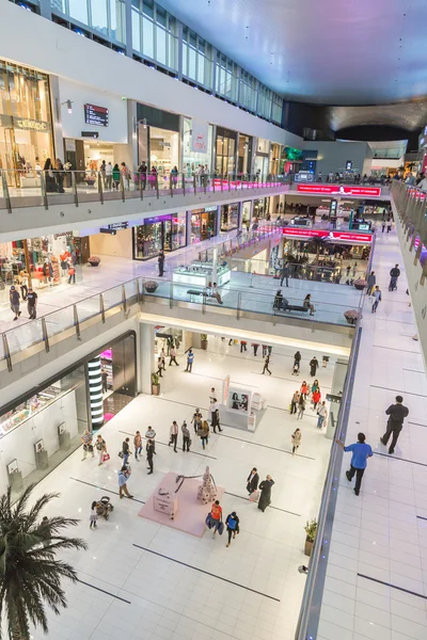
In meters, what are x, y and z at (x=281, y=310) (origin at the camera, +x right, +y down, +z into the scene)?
(2.20, -0.29, 13.45)

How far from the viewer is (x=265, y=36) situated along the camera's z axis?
2064 centimetres

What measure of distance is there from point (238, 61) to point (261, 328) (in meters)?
22.4

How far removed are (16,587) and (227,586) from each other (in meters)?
4.67

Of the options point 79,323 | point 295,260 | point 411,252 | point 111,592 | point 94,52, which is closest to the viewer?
point 411,252

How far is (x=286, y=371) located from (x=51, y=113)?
45.3ft

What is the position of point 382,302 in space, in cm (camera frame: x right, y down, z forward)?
(641, -67, 1573)

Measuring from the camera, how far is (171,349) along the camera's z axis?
1936cm

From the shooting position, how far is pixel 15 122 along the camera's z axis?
1254cm

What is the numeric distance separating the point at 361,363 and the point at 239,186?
1682 cm

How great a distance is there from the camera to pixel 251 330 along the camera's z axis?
1385 centimetres

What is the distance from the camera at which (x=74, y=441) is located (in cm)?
1318

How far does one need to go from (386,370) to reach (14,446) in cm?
984

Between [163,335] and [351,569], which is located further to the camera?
[163,335]

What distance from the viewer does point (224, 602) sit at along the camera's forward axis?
852 cm

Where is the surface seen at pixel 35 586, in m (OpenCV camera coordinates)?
(-2.62, 3.92, 6.11)

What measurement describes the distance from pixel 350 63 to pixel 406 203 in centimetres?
1907

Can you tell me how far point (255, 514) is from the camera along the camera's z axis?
10.8m

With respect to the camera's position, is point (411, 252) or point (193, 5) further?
point (193, 5)

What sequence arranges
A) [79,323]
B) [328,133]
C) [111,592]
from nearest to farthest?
1. [111,592]
2. [79,323]
3. [328,133]

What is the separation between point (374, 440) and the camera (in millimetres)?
7695

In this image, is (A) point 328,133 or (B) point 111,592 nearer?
(B) point 111,592

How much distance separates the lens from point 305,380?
60.4 ft
